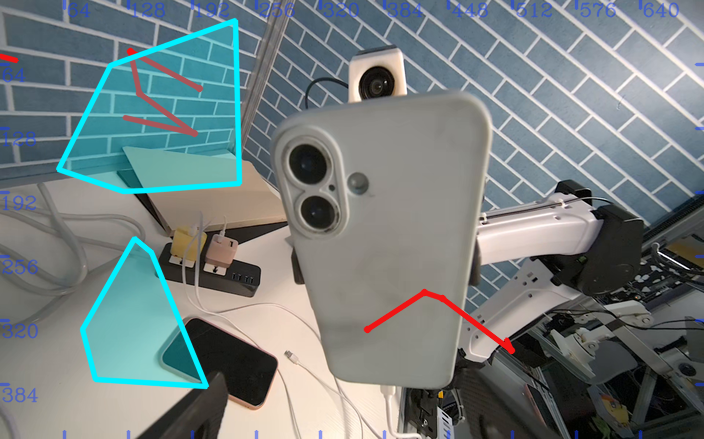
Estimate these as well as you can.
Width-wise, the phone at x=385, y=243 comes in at 7.6 cm.
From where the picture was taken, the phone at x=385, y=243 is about 10.3 cm away.
